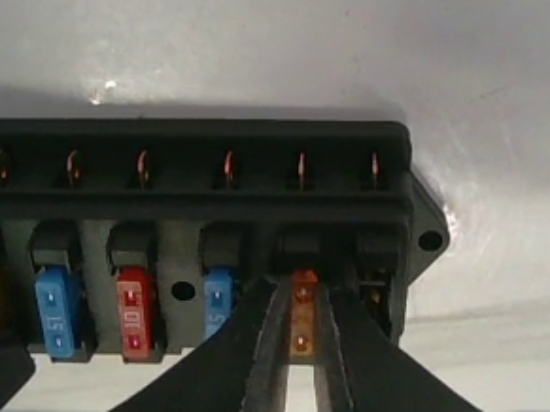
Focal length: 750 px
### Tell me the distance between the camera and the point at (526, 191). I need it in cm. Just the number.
16.3

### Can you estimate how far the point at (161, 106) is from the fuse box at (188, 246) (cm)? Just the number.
3.2

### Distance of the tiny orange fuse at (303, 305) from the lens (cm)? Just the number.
14.2

